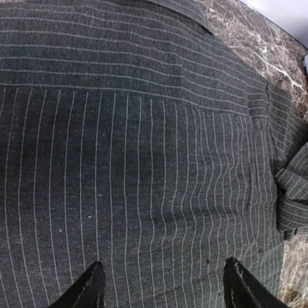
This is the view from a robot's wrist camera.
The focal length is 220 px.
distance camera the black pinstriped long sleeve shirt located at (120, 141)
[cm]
17.7 cm

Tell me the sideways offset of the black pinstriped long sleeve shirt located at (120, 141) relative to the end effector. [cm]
3.5 cm to the left

